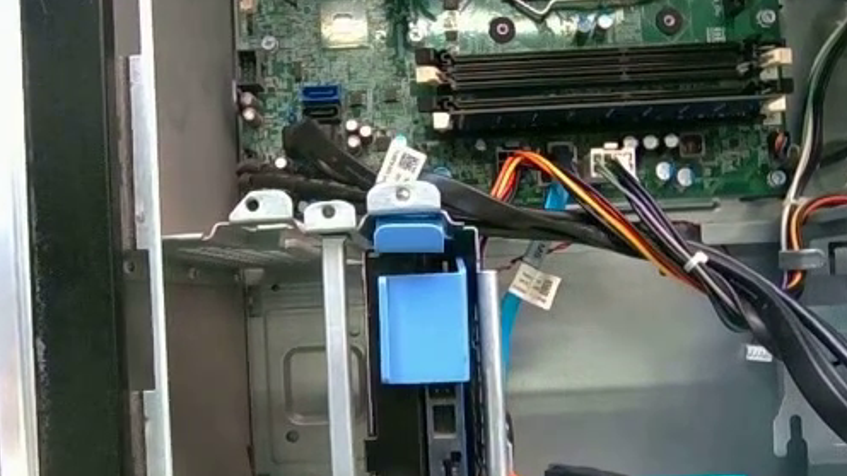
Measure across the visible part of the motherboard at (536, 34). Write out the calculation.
True size ≈ 24.4 cm
Edge pixels: (238, 34), (781, 34)
Apparent size = 781 - 238 = 543 px
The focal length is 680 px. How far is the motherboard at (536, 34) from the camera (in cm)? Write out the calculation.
Depth = focal length × true size / apparent size = 680 × 24.4 / 543 = 30.6 cm
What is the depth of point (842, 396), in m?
0.20
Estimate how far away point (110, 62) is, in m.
0.15
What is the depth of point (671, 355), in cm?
31.8
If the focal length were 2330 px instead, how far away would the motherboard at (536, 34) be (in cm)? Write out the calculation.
Depth = focal length × true size / apparent size = 2330 × 24.4 / 543 = 104.7 cm
